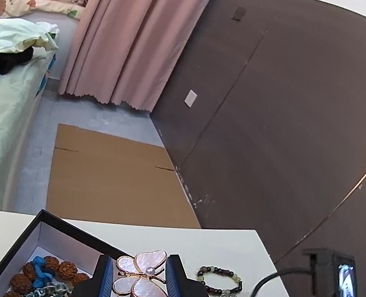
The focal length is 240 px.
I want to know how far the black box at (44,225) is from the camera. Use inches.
6.6 inches

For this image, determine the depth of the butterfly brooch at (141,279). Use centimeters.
10.5 centimeters

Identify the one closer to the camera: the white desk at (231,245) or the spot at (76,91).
the white desk at (231,245)

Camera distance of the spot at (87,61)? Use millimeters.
1330 millimeters

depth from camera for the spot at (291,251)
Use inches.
26.1 inches

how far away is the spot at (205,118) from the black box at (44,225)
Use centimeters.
111.9 centimeters

